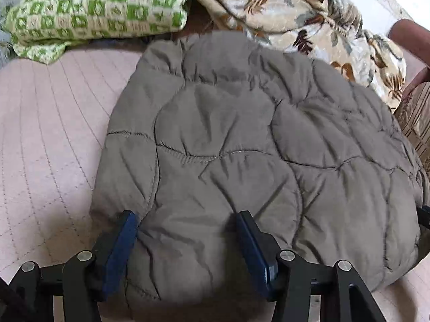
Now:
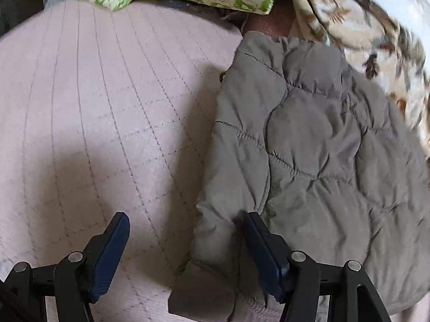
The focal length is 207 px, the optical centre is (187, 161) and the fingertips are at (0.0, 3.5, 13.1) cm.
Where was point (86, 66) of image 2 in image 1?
[27, 119]
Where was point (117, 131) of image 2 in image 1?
[51, 169]
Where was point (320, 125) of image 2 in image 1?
[221, 108]
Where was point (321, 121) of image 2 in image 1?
[222, 104]
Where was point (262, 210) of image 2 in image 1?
[153, 203]
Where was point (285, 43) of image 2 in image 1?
[183, 43]
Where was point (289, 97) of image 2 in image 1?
[183, 90]
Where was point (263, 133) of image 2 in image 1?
[151, 129]
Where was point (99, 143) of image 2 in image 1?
[37, 180]
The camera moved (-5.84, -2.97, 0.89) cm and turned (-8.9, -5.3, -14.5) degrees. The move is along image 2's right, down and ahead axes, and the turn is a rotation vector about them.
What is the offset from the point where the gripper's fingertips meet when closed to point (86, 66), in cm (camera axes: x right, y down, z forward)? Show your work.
Match in image 1: (27, 119)
Lens distortion: too large to triangulate
Depth by eye ≈ 24.1 cm
Right of the camera ≈ -13.9 cm
Down from the camera ≈ -13.2 cm
From the fingertips = (right, down, depth) − fingertips = (-13.9, -13.2, 24.1) − (0.0, 3.5, 13.1) = (-13.9, -16.7, 11.0) cm
Between the fingers? no
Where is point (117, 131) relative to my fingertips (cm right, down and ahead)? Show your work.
Match in image 1: (51, 169)
Lens distortion: too large to triangulate
Depth by eye ≈ 19.6 cm
Right of the camera ≈ -6.9 cm
Down from the camera ≈ -3.0 cm
From the fingertips = (right, down, depth) − fingertips = (-6.9, -3.0, 19.6) − (0.0, 3.5, 13.1) = (-6.9, -6.5, 6.5) cm
Between the fingers? no
